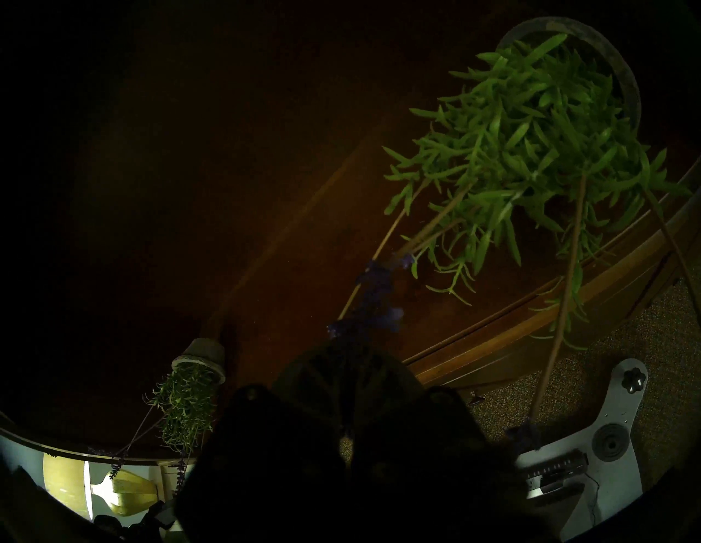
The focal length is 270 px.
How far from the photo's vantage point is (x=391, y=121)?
32.1 centimetres

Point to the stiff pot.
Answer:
(621, 72)

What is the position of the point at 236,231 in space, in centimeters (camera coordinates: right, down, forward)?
(-18.3, -6.3, 43.5)

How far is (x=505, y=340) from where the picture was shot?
7.28 inches

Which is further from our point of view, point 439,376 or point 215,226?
point 215,226

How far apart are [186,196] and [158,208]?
50 millimetres

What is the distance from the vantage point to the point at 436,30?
10.08 inches

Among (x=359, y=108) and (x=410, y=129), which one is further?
(x=359, y=108)

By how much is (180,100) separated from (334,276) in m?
0.270

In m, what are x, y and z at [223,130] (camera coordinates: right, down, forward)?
(-0.148, -0.169, 0.304)

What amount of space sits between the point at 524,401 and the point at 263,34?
1019 mm

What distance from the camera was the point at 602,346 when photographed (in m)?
0.605

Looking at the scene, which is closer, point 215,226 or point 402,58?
point 402,58

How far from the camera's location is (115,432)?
408 millimetres

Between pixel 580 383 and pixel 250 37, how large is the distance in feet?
3.331

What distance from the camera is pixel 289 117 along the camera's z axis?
31.1 cm

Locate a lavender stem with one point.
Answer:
(373, 291)

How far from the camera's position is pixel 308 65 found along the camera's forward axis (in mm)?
268

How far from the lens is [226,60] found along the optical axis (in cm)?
24.4
